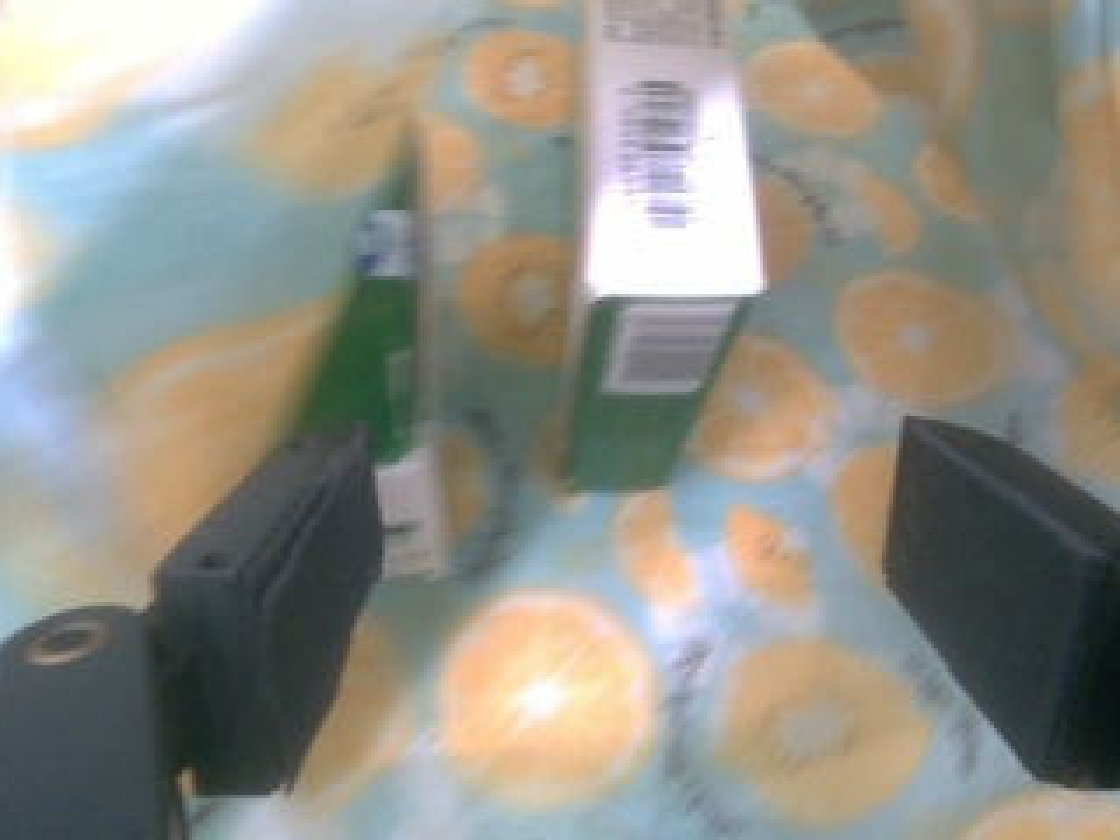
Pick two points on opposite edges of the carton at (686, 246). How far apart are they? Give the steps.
Physical span ≈ 3.0 cm
Opposite edges: (584, 241), (758, 250)
Span in the image = √((758 − 584)² + (250 − 241)²) = 174 px
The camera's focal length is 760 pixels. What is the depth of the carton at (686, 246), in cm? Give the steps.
Depth = focal length × physical span / span in the image = 760 × 3.0 / 174 = 13.1 cm
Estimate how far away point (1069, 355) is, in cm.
23.4
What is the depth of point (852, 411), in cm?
22.0
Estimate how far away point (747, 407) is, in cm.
21.7
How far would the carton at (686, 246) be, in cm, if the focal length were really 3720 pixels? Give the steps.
Depth = focal length × physical span / span in the image = 3720 × 3.0 / 174 = 64.1 cm
